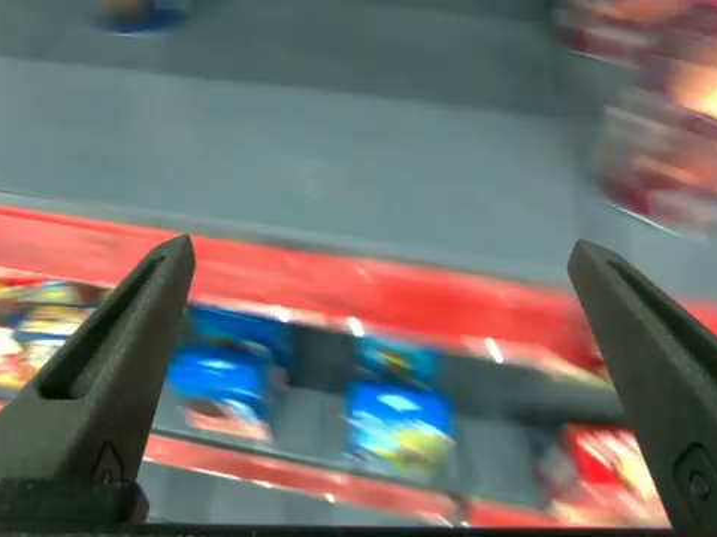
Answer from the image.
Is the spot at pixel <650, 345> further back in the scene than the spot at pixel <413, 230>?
No

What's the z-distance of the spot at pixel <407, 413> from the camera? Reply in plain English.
Somewhere near 46.9 cm.

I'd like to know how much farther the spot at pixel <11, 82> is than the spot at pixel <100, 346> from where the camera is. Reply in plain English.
28.3 cm more distance.

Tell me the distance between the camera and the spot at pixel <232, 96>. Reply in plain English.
I'd say 37.7 cm.

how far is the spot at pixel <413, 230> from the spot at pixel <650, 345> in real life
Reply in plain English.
About 20.9 cm, straight-line.

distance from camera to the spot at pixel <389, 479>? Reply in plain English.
55.3 cm.

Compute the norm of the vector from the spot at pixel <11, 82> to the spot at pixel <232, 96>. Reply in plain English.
They're about 17.2 cm apart.

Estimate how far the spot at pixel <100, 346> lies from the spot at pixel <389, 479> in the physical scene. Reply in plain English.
Approximately 52.4 cm.

